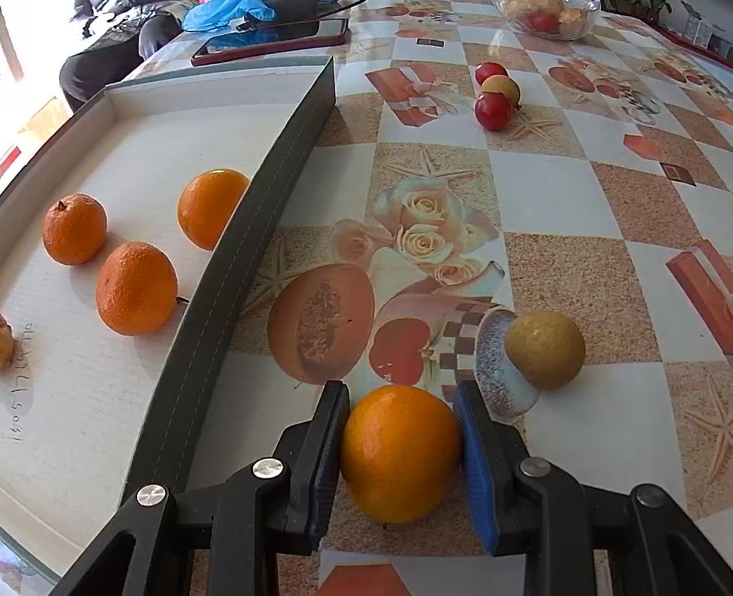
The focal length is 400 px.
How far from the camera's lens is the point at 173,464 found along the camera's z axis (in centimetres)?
10.6

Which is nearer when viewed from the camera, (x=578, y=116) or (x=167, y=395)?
(x=167, y=395)

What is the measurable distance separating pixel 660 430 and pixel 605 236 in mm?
96

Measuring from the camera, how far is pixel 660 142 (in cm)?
21.5

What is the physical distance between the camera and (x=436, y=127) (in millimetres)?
220

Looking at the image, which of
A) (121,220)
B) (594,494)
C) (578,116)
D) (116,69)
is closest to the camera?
(594,494)

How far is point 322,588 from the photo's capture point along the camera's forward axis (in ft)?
0.308

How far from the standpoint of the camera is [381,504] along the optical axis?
3.59 inches

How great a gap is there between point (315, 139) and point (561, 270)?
15.1cm

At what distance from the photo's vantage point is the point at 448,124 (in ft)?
0.727

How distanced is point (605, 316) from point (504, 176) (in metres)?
0.092

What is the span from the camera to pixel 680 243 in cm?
16.0

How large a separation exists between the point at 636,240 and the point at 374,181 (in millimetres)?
137

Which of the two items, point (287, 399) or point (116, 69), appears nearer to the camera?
point (287, 399)

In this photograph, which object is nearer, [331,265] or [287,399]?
[287,399]

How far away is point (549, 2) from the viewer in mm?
300

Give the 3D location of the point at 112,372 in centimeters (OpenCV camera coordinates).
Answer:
(-10.4, 3.0, 13.6)

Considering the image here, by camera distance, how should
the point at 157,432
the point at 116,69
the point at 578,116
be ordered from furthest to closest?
the point at 116,69, the point at 578,116, the point at 157,432

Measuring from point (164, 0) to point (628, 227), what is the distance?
1.447 meters

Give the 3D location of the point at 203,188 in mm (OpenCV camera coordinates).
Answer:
(-66, -44, 146)

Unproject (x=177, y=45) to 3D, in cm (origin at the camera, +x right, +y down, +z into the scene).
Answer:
(-24.3, -31.0, 37.9)

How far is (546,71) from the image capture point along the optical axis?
0.277 meters

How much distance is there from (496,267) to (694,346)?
98 millimetres
